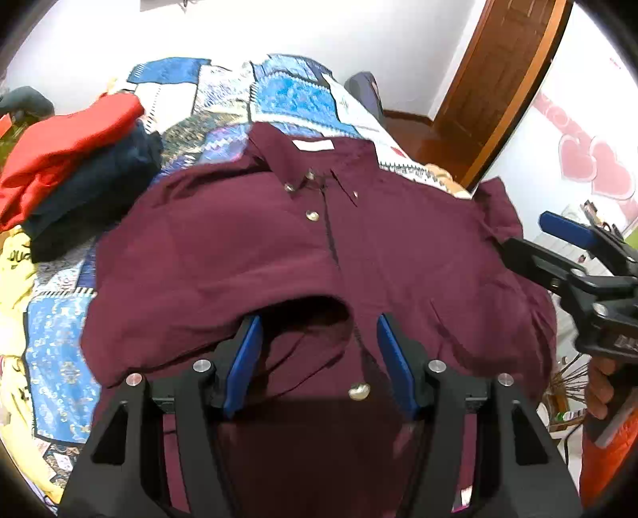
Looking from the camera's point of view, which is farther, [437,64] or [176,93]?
[437,64]

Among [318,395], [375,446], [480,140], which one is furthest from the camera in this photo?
[480,140]

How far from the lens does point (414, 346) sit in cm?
8.6

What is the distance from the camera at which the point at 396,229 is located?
0.912 ft

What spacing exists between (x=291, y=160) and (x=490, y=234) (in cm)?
31.7

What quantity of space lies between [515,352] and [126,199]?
47.7 cm

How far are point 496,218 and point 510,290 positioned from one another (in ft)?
0.59

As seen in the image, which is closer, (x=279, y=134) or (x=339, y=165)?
(x=279, y=134)

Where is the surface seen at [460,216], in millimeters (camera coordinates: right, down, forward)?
(230, -69, 346)

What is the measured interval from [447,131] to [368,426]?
228.4 centimetres

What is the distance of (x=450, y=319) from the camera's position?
198 millimetres

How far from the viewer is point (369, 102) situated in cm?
130.9

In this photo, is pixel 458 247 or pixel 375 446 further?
pixel 458 247

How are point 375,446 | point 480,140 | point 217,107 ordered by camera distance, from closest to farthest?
point 375,446 → point 217,107 → point 480,140

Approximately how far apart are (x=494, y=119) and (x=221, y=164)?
195.8 cm

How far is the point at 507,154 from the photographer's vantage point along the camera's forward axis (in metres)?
0.84

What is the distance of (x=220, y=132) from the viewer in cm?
31.4

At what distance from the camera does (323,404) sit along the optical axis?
125 millimetres

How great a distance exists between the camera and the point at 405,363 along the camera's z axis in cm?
7.7

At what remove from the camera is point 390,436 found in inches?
4.21

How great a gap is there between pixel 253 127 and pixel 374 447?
325mm

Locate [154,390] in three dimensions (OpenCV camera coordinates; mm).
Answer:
(-56, 44, 60)

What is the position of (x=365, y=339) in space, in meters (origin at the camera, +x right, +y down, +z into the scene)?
(0.034, 0.059, 0.170)
